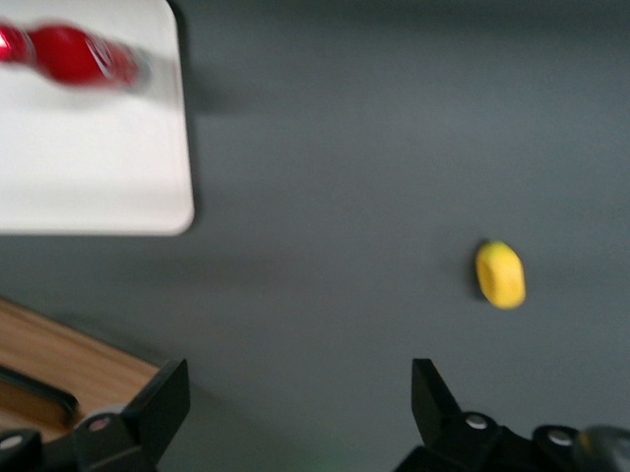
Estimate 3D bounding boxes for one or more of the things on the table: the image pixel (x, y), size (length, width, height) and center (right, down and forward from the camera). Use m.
- yellow mango: [500, 274]; [0.079, 0.045, 0.053]; [0.226, 0.046, 0.468] m

